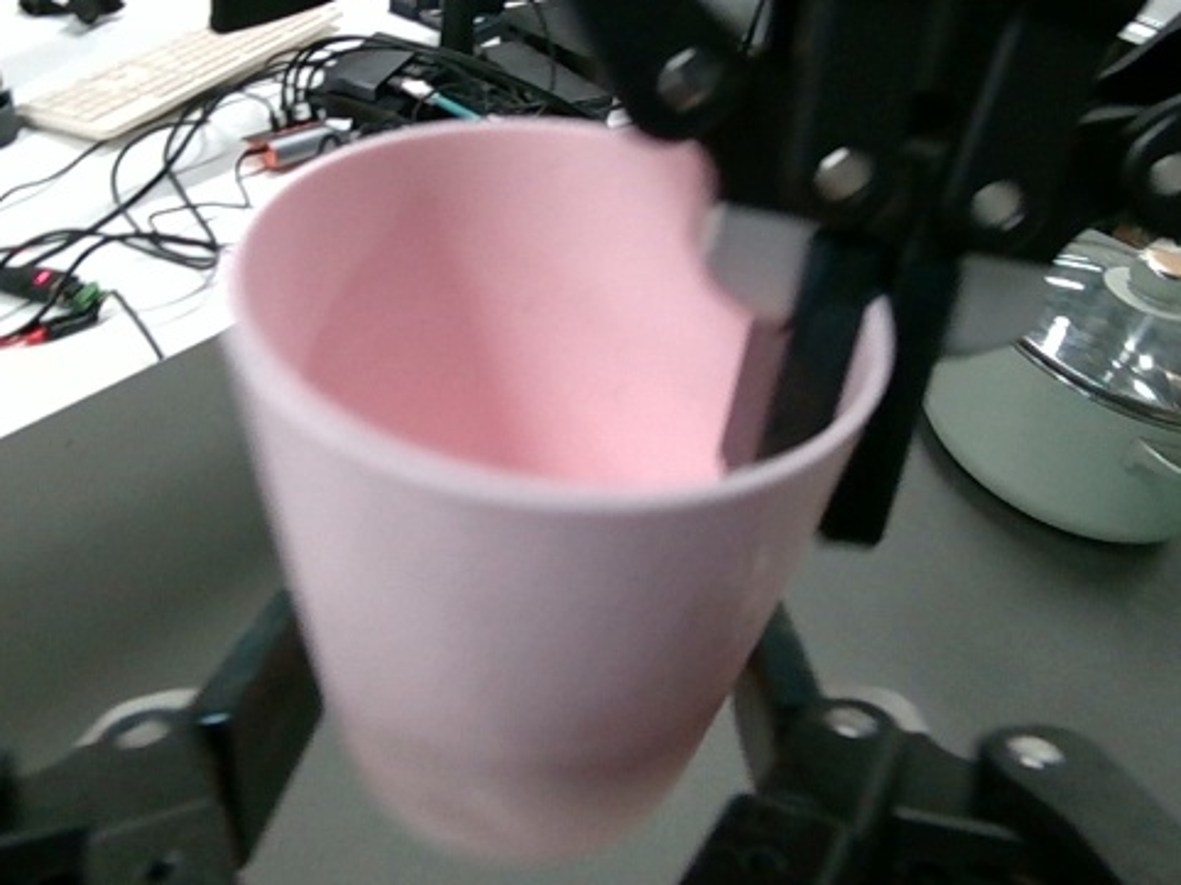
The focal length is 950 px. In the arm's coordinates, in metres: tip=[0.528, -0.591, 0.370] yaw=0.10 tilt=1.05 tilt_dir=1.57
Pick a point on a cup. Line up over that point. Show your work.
Cup: at (508, 447)
Spot straight below the gripper: below the picture
Offset right in the picture ≈ -0.008 m
Offset up in the picture ≈ 0.019 m
Picture right, in the arm's axes = (cos(yaw), sin(yaw)) = (cos(0.10), sin(0.10)) = (0.995, 0.100)
Picture up, in the arm's axes = (-sin(yaw), cos(yaw)) = (-0.100, 0.995)
Move = offset right × picture right + offset up × picture up = -0.008 × (0.995, 0.100) + 0.019 × (-0.100, 0.995) = (-0.010, 0.018) m
Goal = tip + move = (0.528, -0.591) + (-0.010, 0.018) = (0.518, -0.573) m
Length of the move = √((-0.010)² + 0.018²) = 0.021 m
Lined up before moving (within 0.02 m)? 0.021 ≥ 0.02, so no
